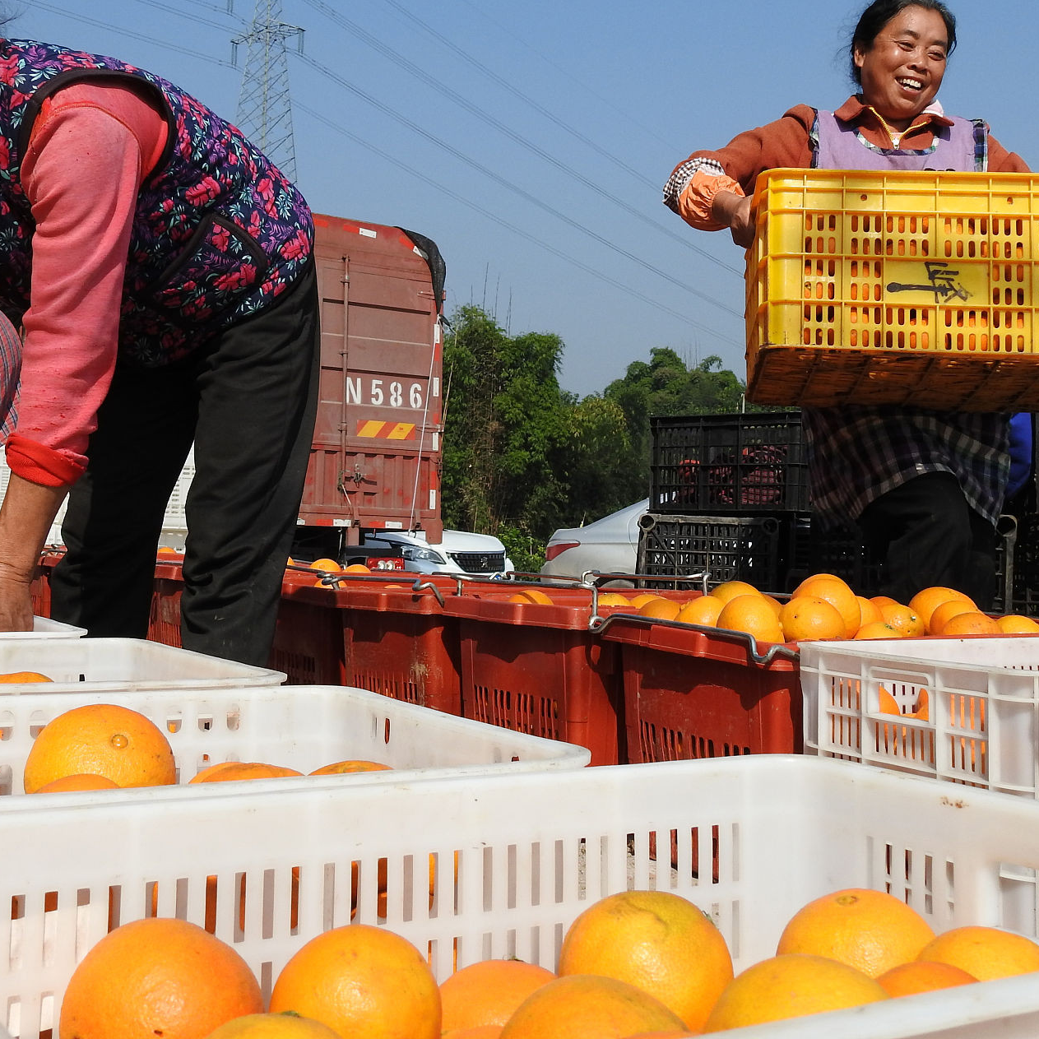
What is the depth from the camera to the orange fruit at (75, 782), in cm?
141.1
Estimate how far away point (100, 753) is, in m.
1.522
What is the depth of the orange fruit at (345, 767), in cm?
147.0
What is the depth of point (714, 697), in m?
2.725
